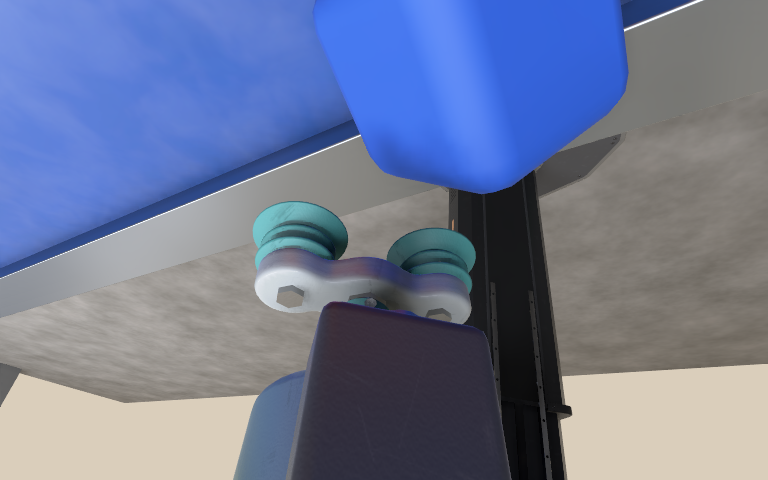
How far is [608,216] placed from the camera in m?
1.731

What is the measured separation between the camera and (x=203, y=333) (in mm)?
3390

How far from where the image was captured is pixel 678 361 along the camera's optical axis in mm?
2896

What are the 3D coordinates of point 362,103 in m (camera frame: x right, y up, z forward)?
(-0.008, 0.054, 0.169)

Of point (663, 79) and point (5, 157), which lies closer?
point (663, 79)

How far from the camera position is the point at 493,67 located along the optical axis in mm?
123

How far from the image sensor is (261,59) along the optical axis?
10.44 inches

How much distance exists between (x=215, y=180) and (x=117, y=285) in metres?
2.922

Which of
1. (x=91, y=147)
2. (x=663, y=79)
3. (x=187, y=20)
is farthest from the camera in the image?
(x=91, y=147)

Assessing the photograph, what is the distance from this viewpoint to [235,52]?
0.263 metres

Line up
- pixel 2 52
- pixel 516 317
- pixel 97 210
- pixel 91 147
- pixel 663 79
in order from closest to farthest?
pixel 663 79 < pixel 2 52 < pixel 91 147 < pixel 97 210 < pixel 516 317

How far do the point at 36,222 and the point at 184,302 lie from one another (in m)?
2.679

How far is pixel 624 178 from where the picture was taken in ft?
5.083

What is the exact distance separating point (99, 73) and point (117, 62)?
0.78 inches

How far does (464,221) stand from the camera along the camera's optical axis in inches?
39.93

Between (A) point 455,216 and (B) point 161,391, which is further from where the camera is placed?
(B) point 161,391

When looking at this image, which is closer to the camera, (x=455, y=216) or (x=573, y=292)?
(x=455, y=216)

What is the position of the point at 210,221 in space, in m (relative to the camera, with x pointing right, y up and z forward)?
(-0.156, 0.017, 0.385)

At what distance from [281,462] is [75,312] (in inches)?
157.72

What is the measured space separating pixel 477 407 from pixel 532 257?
977 millimetres

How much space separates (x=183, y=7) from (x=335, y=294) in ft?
0.686

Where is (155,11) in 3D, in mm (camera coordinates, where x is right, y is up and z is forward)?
(-131, 131, 246)

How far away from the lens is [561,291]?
2.271 m
